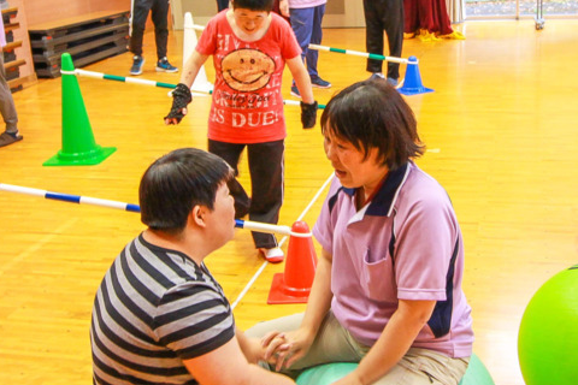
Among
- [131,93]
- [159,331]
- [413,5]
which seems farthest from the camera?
[413,5]

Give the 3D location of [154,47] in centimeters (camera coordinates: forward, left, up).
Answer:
(1038, 182, 199)

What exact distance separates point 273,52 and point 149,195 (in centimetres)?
193

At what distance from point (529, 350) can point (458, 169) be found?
2674 mm

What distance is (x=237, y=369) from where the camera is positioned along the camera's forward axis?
5.68 feet

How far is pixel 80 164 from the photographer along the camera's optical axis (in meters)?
5.51

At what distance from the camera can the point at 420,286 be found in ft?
6.16

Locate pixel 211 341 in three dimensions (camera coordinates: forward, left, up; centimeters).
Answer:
(168, 17, -32)

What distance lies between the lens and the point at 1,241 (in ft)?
14.3

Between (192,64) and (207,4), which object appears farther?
(207,4)

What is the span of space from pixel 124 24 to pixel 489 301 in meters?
7.83

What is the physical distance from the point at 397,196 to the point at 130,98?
5.97 meters

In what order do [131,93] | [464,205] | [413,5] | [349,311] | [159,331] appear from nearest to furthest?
[159,331]
[349,311]
[464,205]
[131,93]
[413,5]

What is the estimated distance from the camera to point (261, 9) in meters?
3.32

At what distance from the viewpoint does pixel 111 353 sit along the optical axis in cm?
172

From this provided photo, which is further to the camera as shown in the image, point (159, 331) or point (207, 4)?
point (207, 4)

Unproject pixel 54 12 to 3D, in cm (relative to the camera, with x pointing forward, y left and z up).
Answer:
(934, 285, 221)

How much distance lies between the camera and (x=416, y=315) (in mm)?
1905

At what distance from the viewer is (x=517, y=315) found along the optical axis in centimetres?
318

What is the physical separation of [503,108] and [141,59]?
4.12m

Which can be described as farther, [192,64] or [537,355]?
[192,64]

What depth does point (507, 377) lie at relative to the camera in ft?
9.20

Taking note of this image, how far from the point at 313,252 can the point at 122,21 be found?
7272 mm
